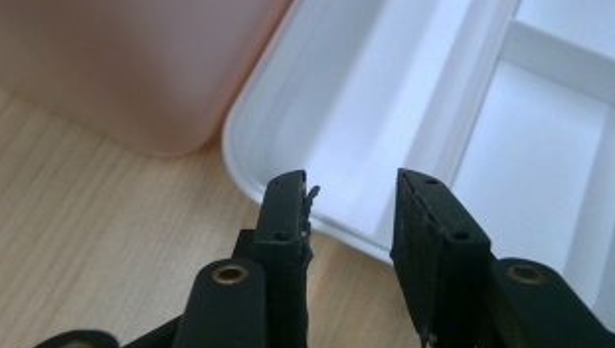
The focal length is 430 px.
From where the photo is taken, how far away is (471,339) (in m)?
0.08

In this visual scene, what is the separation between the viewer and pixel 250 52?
16.3cm

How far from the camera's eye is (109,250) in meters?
0.16

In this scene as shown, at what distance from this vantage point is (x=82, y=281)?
0.523 ft

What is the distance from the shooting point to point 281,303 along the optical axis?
75mm

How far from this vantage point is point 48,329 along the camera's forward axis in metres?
0.15

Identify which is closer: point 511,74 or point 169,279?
point 169,279

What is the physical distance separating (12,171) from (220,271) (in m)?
0.15

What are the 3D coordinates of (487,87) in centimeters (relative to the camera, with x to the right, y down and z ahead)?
(7.8, -3.7, 18.7)

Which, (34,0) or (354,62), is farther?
(354,62)

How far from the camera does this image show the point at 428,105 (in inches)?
7.29

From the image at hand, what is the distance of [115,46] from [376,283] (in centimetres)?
11.9

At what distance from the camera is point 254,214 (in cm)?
16.9

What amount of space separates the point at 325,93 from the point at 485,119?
0.229 ft

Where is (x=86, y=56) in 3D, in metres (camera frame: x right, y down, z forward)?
(-0.060, -0.032, 0.116)

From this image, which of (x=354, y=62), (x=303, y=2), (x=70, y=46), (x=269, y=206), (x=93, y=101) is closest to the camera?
(x=269, y=206)

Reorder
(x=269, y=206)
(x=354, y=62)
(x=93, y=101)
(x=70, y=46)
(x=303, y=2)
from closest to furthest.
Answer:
(x=269, y=206) → (x=70, y=46) → (x=93, y=101) → (x=303, y=2) → (x=354, y=62)

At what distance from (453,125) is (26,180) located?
0.18 m

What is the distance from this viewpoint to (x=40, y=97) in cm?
16.8

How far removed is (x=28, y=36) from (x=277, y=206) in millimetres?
87

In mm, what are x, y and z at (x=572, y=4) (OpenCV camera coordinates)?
(126, -81, 204)

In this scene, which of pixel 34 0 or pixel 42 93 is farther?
pixel 42 93

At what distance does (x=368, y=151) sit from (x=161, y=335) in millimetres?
127
